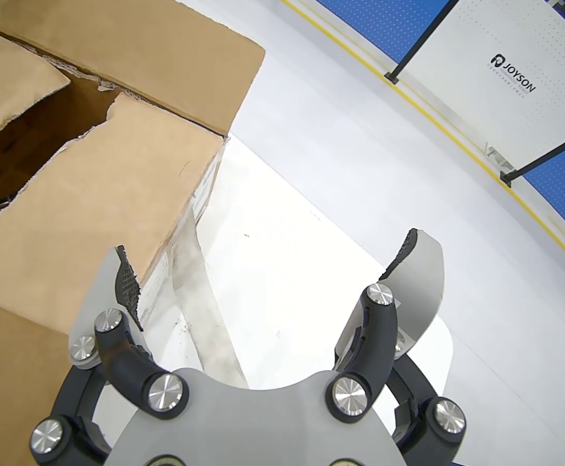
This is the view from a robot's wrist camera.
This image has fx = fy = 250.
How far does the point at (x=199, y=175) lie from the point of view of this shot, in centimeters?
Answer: 24.5 centimeters.
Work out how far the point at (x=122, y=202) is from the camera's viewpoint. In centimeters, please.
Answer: 20.8 centimeters.
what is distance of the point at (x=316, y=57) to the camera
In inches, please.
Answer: 79.7 inches.
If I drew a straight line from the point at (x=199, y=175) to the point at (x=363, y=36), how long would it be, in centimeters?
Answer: 279.7 centimeters.
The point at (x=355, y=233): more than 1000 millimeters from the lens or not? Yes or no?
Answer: Yes.
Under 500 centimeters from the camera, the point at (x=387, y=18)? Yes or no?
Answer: Yes.
